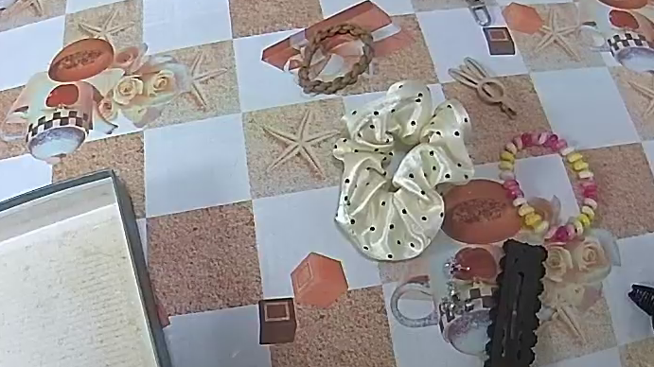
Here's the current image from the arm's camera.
Question: For a two-finger grasp, how wide is the cream dotted scrunchie?
Answer: around 72 mm

Question: Please tell me the depth of the cream dotted scrunchie as seen from the camera.
Answer: around 324 mm

